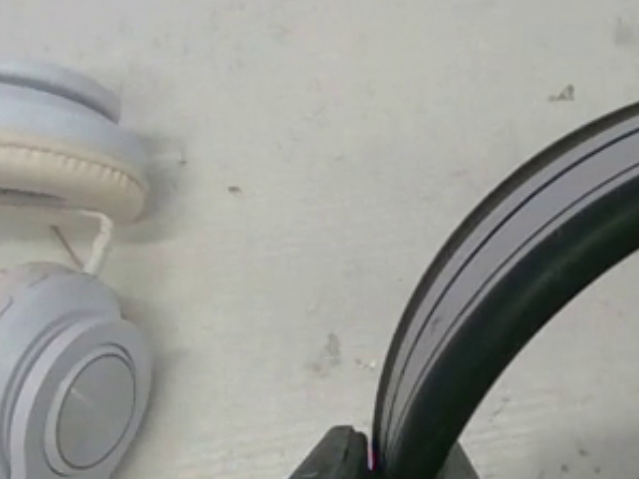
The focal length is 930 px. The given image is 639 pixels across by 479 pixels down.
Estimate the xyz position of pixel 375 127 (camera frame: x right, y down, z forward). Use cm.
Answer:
(2.4, -4.6, 39.3)

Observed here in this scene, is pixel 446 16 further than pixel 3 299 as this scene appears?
Yes

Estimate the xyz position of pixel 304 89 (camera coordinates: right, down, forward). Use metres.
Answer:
(-0.005, -0.062, 0.406)

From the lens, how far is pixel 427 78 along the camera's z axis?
1.298 ft

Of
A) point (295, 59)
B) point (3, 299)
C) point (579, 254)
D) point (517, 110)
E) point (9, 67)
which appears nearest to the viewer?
point (579, 254)

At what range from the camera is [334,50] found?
0.41 meters

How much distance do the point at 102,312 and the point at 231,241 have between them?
68mm

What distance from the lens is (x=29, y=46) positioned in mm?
440

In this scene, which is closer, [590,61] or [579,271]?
[579,271]

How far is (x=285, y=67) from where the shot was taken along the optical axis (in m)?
0.41

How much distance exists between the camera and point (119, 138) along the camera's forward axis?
0.36m

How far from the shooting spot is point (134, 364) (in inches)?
13.74

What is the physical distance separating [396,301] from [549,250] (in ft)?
0.85

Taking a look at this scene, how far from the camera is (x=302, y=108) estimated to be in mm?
403

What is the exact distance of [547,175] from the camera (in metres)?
0.12

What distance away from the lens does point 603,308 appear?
348 millimetres

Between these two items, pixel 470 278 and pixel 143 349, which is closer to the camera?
pixel 470 278

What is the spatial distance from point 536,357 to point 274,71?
16.6 cm

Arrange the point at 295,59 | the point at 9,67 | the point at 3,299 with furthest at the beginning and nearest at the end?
the point at 295,59
the point at 9,67
the point at 3,299

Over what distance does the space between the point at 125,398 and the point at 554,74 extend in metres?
0.21

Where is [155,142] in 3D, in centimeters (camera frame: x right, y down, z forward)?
(-6.7, -4.0, 41.2)

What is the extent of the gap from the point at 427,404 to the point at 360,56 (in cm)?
30.9

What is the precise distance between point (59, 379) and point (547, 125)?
0.690ft
